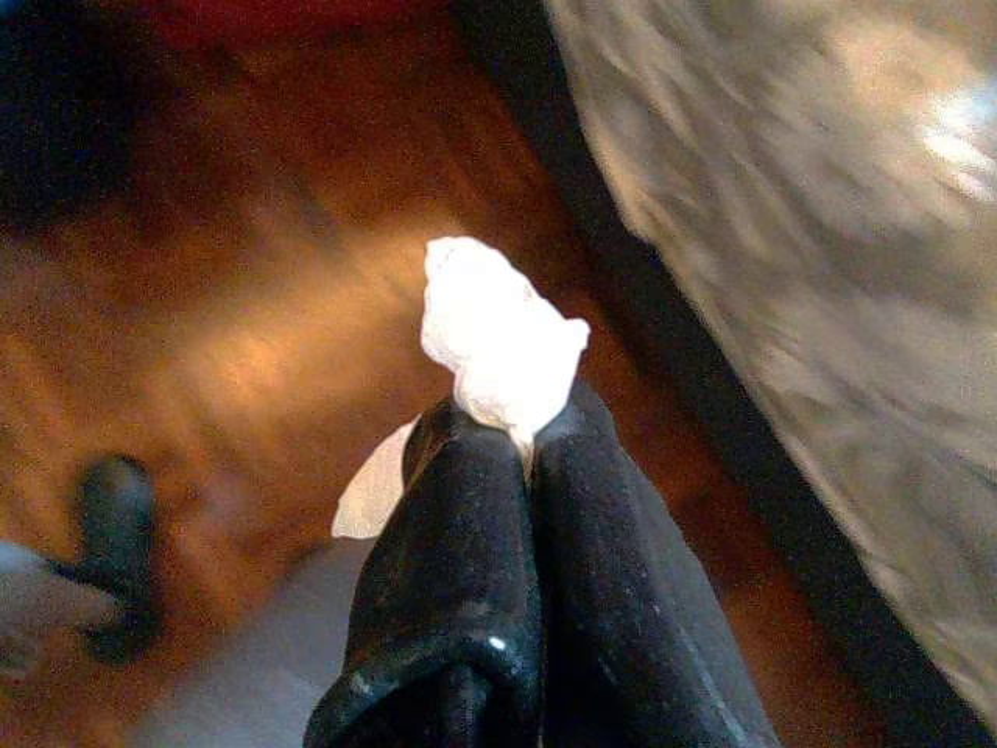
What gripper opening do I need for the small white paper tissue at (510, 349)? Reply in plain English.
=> Maybe 2.5 centimetres.
